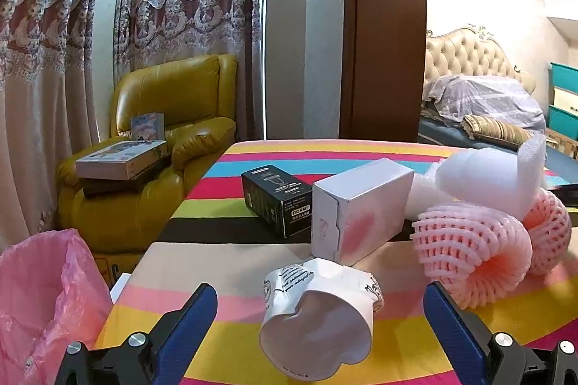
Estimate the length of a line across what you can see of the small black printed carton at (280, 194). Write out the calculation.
Physical size: about 5.1 cm
Opposite edges: (261, 217), (296, 178)
Apparent size = sqrt((296 - 261)^2 + (217 - 178)^2) = 52 px
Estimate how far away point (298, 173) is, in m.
0.358
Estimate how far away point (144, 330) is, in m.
0.134
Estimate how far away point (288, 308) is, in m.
0.106
